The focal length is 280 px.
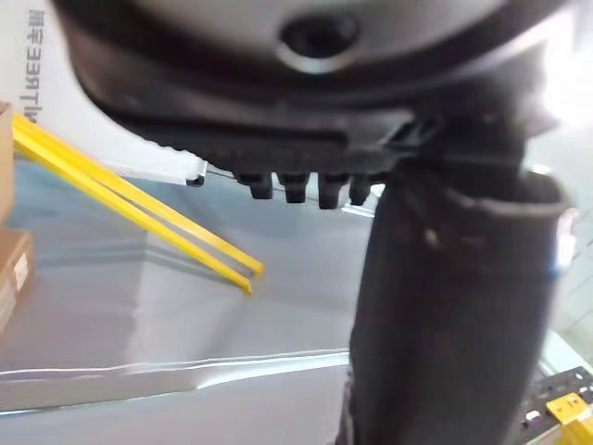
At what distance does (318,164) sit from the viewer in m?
0.07

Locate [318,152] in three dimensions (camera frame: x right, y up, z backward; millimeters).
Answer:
(2, 20, -62)

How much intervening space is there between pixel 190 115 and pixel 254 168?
2.2 centimetres

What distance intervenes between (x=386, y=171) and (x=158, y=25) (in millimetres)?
50

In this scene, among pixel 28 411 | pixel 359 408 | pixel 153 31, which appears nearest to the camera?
pixel 153 31

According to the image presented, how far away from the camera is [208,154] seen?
0.206 feet

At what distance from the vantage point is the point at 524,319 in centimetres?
4.8

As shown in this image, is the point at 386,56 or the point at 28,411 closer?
the point at 386,56

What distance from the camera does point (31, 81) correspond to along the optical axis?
2.670ft

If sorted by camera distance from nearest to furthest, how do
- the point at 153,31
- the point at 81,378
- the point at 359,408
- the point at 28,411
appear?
the point at 153,31, the point at 359,408, the point at 28,411, the point at 81,378

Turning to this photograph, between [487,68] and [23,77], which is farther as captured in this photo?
[23,77]

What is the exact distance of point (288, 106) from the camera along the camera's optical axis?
47mm

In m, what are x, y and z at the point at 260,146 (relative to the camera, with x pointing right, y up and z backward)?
(-0.010, 0.020, -0.059)

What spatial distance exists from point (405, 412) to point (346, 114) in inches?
2.34

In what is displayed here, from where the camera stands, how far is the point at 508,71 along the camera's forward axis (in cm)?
4.3

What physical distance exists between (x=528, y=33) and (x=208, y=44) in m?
0.05

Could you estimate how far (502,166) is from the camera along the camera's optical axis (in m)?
0.05

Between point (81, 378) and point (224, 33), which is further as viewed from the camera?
point (81, 378)

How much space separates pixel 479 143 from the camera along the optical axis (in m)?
0.05

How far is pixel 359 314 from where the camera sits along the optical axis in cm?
6.8

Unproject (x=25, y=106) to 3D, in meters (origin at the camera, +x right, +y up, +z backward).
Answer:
(-0.890, 0.427, -0.845)

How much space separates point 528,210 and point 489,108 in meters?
0.02
